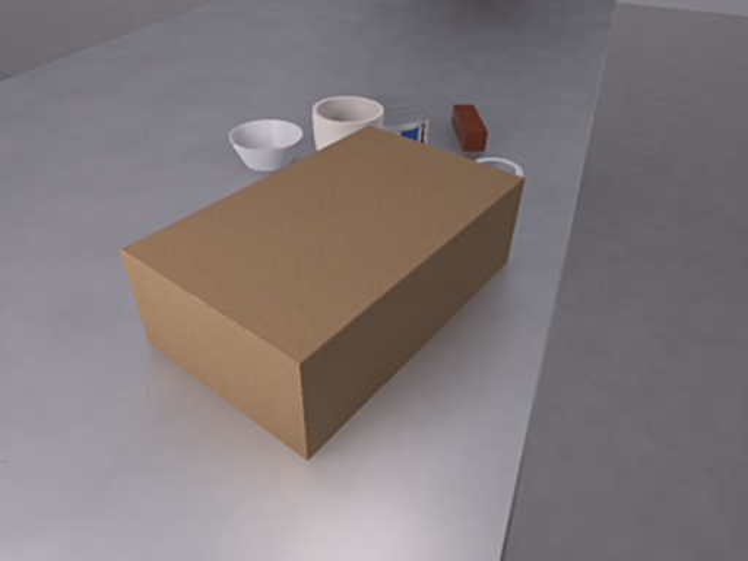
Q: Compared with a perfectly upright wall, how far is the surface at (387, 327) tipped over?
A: 0°.
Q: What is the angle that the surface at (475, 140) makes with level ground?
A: 90°.
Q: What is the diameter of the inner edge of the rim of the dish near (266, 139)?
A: 2.6 inches.
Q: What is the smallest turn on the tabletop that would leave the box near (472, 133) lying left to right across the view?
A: 86°.
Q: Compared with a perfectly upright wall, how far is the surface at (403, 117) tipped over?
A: 88°.
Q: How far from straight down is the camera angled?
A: 51°.
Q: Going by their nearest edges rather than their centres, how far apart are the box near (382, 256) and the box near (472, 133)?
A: 5.5 inches.
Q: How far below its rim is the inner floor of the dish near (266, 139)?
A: 0.9 inches.
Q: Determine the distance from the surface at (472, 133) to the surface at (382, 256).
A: 11.7 inches.
